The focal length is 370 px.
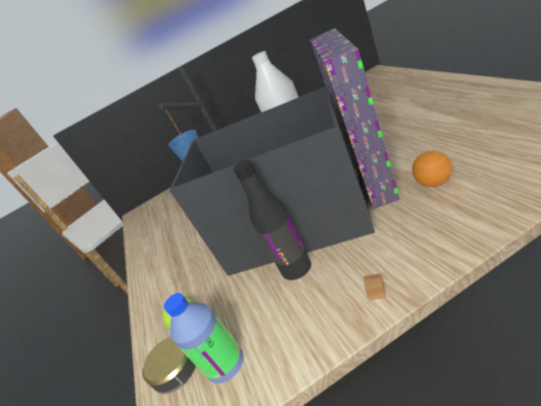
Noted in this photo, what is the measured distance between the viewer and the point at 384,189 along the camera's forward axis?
70.0 centimetres

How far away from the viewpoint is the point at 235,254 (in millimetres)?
711

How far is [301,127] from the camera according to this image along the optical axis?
76.8 cm

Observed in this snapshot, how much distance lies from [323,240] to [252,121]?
0.284 meters

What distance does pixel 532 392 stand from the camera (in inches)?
38.65

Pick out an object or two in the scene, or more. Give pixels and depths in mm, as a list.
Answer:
- can [167,367]: 574 mm
- bottle [273,224]: 593 mm
- box [356,115]: 619 mm

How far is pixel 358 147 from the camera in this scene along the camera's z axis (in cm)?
65.1

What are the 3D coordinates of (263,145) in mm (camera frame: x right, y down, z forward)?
(-15, -122, 794)

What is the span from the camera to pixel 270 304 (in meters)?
0.638

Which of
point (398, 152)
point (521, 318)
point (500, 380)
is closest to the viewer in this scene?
point (398, 152)

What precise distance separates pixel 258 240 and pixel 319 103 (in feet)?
0.976

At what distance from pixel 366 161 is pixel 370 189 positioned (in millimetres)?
61

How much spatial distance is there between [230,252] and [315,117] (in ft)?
1.048

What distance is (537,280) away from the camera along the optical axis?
121.4 centimetres

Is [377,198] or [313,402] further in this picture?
[313,402]

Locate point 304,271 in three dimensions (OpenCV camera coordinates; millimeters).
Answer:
(61, 121, 657)

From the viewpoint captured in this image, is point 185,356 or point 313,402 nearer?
point 185,356

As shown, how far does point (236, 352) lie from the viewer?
1.826ft
